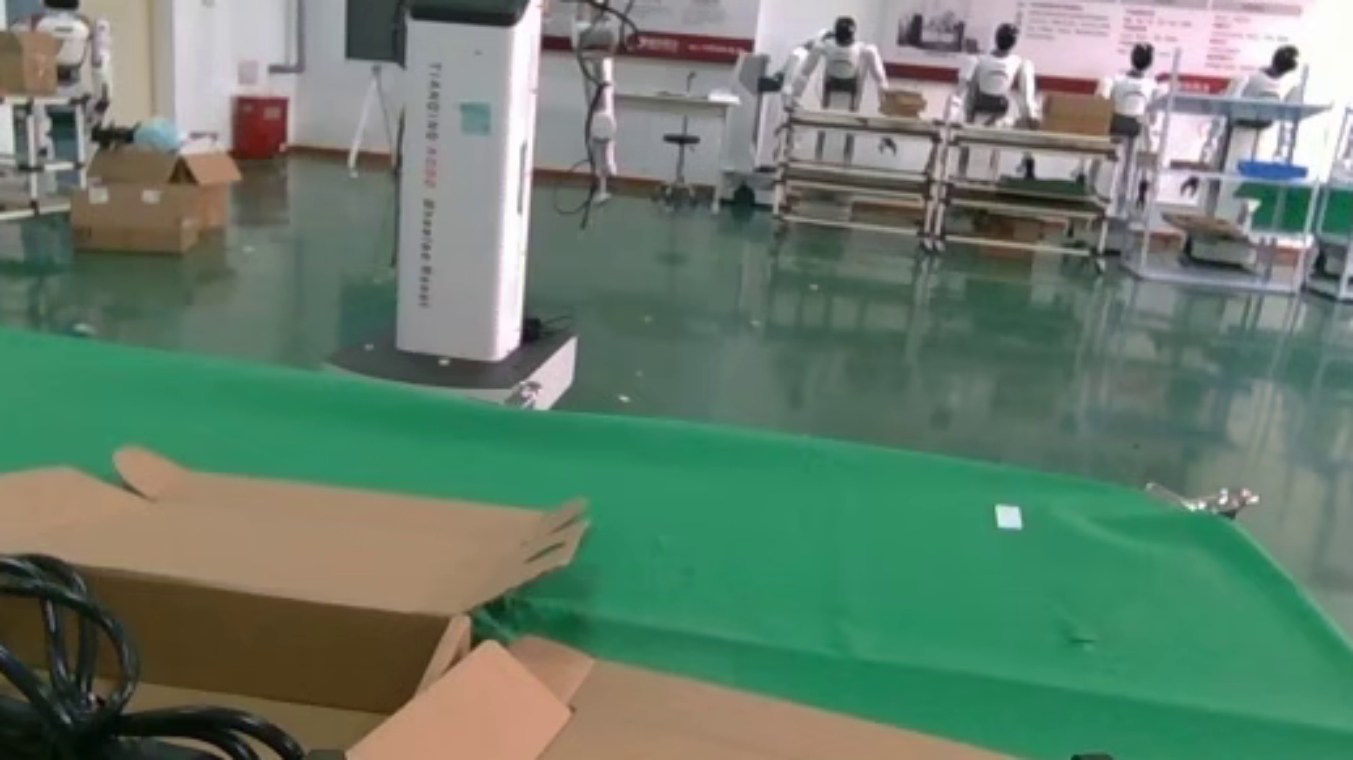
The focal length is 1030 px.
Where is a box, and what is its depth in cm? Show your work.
Position in the image: (1069, 113)
Opposite edges: (1046, 110), (1111, 118)
Size in the image = √((1111 - 1046)² + (118 - 110)²) = 65 px
Real size ≈ 35.2 cm
Depth = focal length × real size / size in the image = 1030 × 35.2 / 65 = 557.8 cm
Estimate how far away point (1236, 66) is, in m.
5.96
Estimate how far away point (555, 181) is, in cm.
638.4
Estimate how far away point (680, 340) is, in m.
3.94
